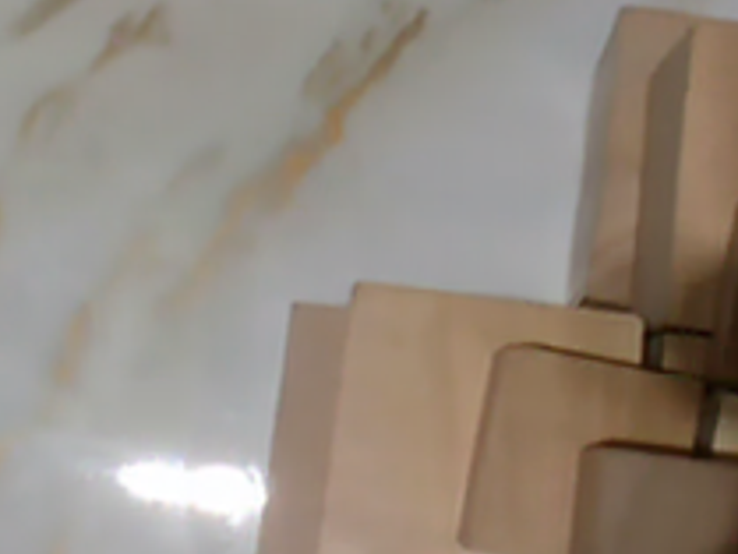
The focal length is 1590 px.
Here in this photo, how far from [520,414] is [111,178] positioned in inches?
6.74

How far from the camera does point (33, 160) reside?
0.370 meters

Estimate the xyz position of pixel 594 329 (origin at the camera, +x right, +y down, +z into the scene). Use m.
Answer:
(0.036, 0.008, 0.251)

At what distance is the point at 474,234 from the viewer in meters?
0.365

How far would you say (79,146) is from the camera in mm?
370

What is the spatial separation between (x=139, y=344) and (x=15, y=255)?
0.034 meters

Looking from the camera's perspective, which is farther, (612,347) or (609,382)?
(612,347)

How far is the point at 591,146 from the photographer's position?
1.117 ft

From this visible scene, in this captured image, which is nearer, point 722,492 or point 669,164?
point 722,492

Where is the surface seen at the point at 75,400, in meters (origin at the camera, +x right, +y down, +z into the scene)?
(-0.066, 0.028, 0.364)

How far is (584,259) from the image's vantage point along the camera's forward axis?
0.321m

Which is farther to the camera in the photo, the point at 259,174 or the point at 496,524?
the point at 259,174

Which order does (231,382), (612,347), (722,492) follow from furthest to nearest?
(231,382), (612,347), (722,492)

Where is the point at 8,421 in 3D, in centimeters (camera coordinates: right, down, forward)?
(-8.0, 3.3, 36.4)

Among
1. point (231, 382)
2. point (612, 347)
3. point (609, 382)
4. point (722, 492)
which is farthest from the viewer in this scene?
point (231, 382)

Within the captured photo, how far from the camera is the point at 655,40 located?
0.304 meters

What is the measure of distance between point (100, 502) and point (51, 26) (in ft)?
0.357

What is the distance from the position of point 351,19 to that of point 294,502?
0.125 meters

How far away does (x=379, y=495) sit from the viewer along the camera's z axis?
249 mm

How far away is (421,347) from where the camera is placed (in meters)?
0.252

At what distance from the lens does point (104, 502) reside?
36.2cm

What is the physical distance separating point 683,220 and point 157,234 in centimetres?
15.1

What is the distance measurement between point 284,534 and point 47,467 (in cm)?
8.6
